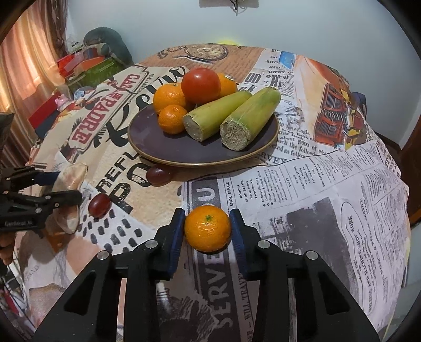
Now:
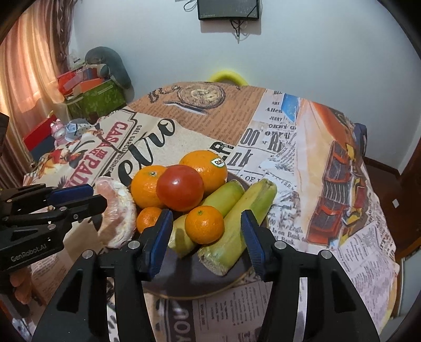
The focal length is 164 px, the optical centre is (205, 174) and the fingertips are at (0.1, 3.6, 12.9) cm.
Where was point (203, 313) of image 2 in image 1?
[230, 192]
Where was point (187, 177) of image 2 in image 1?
[208, 75]
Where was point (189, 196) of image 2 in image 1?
[209, 87]
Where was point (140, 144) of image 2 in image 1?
[155, 83]
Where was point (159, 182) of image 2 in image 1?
[183, 80]
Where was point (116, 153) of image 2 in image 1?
[131, 94]
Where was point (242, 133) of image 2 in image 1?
[246, 75]
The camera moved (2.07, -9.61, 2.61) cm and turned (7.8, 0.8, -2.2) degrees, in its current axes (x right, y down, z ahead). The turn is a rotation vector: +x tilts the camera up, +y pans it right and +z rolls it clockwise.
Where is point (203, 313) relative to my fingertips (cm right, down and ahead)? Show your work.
In image 1: (230, 192)
Lens distortion: too large to triangulate
Estimated depth: about 11.2 cm
Right of the camera: about -0.2 cm
Down from the camera: about 13.2 cm
From the fingertips = (right, down, depth) - fingertips = (-0.2, 13.2, 11.2) - (0.1, 3.6, 12.9) = (-0.3, 9.6, -1.7) cm
Between the fingers? no
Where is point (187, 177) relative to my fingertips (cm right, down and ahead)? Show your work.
In image 1: (208, 75)
Lens distortion: too large to triangulate
Estimated depth: about 15.2 cm
Right of the camera = (x - centre x) * depth / focal length = (187 - 205) * 15.2 / 164 = -1.7 cm
Down from the camera = (y - centre y) * depth / focal length = (177 - 174) * 15.2 / 164 = 0.3 cm
From the fingertips = (right, down, depth) - fingertips = (-1.7, 0.3, 15.2) - (0.1, 3.6, 12.9) = (-1.8, -3.3, 2.3) cm
Between the fingers? no
